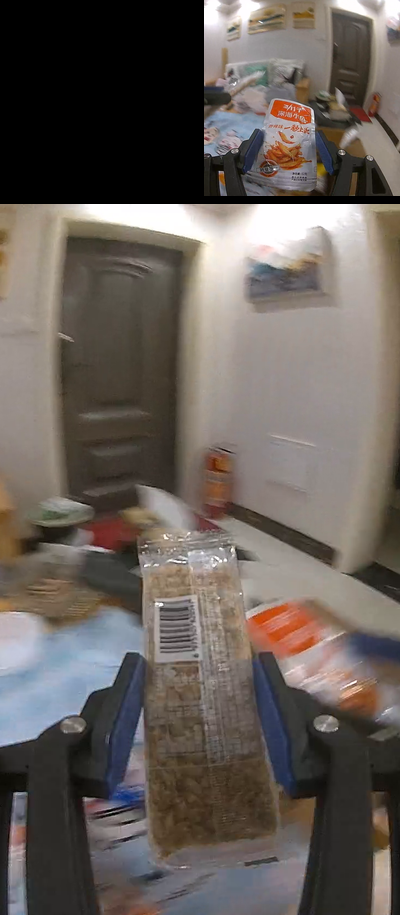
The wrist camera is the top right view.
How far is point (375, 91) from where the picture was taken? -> roughly 1.72 m
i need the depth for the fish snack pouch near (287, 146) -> roughly 0.11 m
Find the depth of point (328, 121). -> roughly 0.45 m
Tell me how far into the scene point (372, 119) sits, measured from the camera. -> roughly 1.65 m
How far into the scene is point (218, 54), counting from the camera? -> roughly 1.65 m
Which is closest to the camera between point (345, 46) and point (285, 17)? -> point (285, 17)
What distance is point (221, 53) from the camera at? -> roughly 1.73 m
